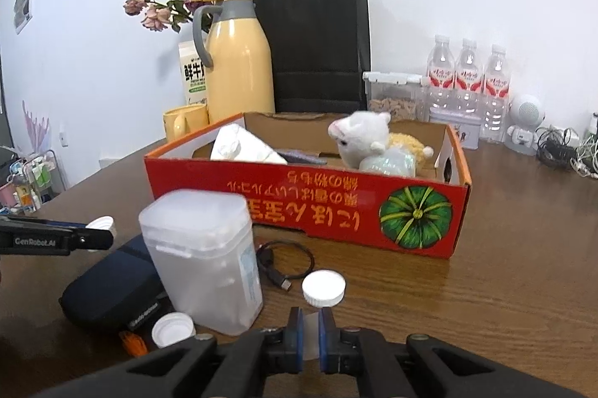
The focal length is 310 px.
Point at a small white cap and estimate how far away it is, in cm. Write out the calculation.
Location: (324, 287)
Endpoints: (302, 291), (345, 286)
Apparent size = sqrt((345 - 302)^2 + (291 - 286)^2) = 43 px
Real size: about 3.0 cm
Distance = focal length * real size / apparent size = 310 * 3.0 / 43 = 21.6 cm
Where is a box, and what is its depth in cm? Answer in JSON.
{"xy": [417, 216], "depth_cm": 23.3}
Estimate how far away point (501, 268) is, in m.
0.23
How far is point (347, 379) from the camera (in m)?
0.16
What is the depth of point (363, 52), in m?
0.55
